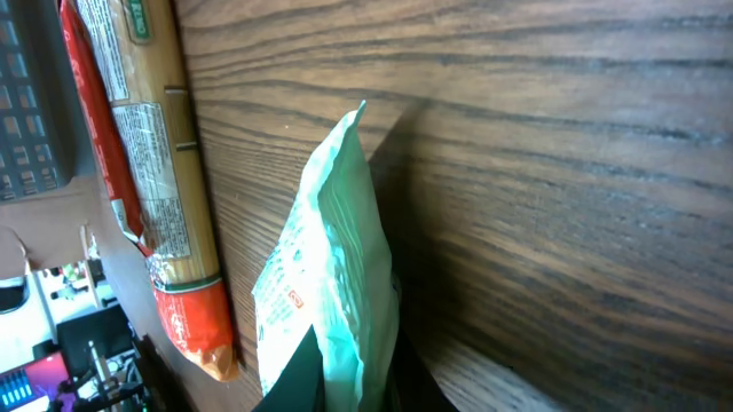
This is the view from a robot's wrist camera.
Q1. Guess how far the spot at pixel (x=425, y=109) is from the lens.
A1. Estimated at 87 millimeters.

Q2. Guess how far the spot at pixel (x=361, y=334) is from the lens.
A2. Estimated at 70 millimeters.

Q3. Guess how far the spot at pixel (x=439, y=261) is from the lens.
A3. Estimated at 94 millimeters.

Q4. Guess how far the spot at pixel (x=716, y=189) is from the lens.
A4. Estimated at 53 millimeters.

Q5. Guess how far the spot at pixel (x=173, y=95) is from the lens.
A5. Estimated at 185 millimeters.

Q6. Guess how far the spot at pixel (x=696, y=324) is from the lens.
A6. Estimated at 58 millimeters.

